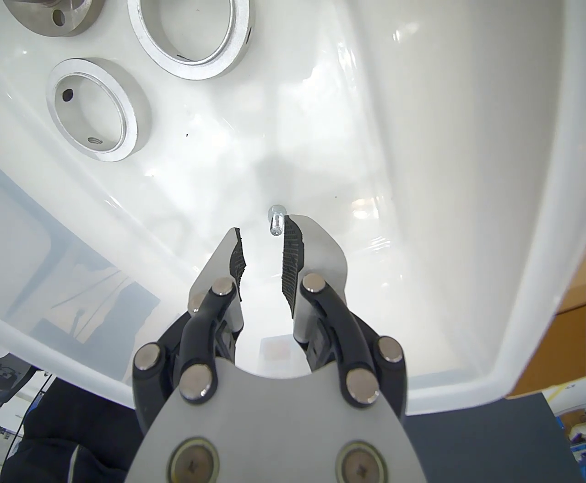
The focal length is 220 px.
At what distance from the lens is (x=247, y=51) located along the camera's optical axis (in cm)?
9.6

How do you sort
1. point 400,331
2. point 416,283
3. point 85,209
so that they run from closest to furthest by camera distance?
point 85,209 < point 416,283 < point 400,331

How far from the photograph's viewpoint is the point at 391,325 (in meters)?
0.240

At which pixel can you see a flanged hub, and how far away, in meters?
(69, 18), 0.083 meters

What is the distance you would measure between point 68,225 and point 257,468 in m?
0.219

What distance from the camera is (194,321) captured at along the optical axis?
74 millimetres

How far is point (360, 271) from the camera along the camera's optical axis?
0.614 feet

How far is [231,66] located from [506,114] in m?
0.129

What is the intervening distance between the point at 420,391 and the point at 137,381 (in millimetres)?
118

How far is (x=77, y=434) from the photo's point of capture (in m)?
0.510

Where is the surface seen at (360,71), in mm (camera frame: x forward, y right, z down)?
(98, 36, -75)

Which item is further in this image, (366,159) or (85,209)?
(85,209)

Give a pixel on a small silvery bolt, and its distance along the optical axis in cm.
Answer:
(275, 221), 14.9 cm

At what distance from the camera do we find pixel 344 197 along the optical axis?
0.141 meters

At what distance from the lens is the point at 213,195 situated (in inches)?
5.77

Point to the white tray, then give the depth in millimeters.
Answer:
[457,182], 129 millimeters

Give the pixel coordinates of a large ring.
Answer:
(192, 69)

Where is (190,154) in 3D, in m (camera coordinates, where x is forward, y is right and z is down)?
(0.129, -0.054, -0.047)

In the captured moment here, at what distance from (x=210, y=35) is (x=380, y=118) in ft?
0.288

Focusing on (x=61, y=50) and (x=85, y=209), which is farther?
(x=85, y=209)

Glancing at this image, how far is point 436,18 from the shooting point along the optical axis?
82 mm
